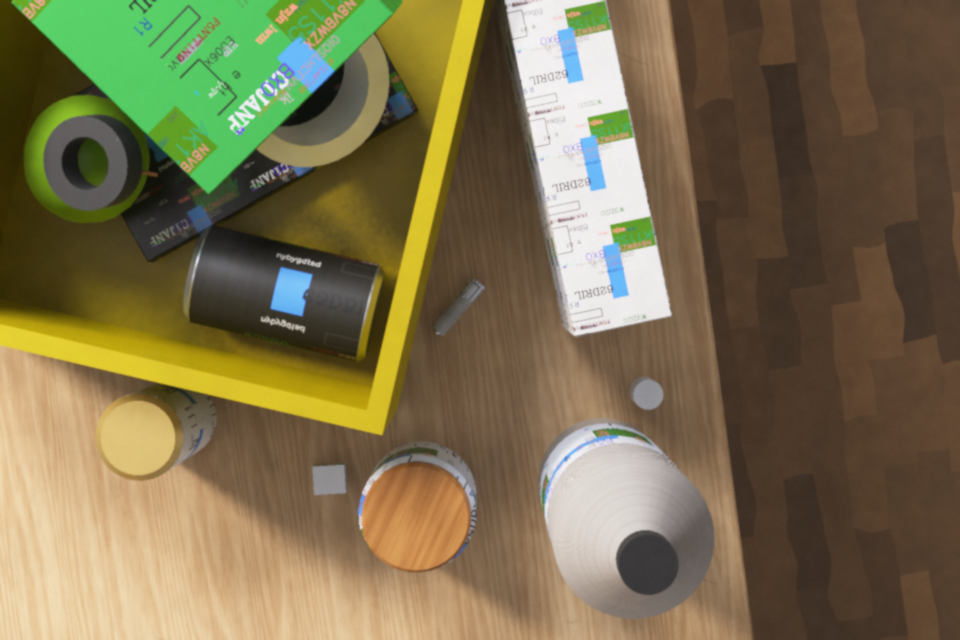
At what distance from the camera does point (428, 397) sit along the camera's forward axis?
1.12 metres

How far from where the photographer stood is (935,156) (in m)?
1.90

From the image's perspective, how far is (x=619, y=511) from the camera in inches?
33.52

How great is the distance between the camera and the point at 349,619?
44.35 inches

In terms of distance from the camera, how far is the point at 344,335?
3.461 feet

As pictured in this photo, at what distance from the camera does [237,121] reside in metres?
0.97

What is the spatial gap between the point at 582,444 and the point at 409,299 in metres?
0.15

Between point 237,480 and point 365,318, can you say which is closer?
point 365,318

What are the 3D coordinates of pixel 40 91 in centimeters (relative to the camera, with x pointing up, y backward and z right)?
(15.5, -111.2, -29.8)

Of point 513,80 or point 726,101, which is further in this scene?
point 726,101

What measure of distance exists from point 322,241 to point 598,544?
357 millimetres

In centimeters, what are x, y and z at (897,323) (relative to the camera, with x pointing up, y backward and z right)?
(-0.4, -190.4, 48.5)

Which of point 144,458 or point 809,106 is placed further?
point 809,106

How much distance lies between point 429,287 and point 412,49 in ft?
0.53

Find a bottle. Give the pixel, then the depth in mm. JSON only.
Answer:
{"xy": [623, 520], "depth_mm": 844}

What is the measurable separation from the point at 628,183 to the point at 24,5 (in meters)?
0.37

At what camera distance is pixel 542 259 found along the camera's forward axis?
1.12 m

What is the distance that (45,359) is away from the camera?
1.12 m
